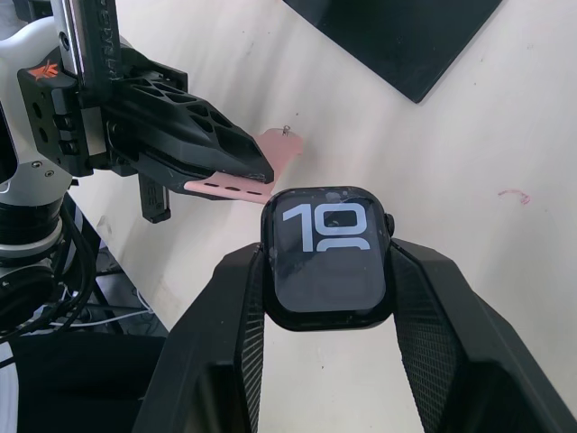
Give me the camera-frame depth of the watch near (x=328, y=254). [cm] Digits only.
9.1
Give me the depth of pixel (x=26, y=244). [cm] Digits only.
25.9
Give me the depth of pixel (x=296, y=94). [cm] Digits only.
23.8
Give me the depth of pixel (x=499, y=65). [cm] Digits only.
15.7
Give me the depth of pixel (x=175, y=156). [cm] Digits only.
12.6
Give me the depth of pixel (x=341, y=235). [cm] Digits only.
9.3
